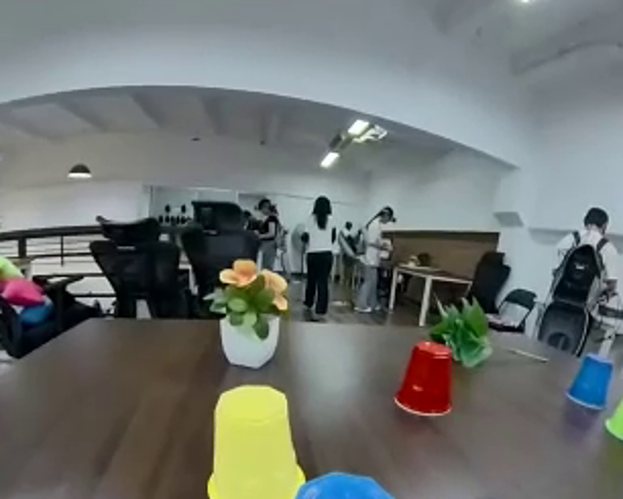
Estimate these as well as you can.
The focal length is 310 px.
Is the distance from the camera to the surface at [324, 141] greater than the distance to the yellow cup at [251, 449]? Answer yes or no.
yes
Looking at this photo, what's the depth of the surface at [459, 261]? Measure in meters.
4.098 m
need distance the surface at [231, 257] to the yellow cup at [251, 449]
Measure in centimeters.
175.9 cm
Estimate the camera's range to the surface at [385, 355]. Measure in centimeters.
51.8 cm
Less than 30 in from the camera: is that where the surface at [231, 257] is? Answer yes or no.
no
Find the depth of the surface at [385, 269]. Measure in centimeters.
486.1 cm
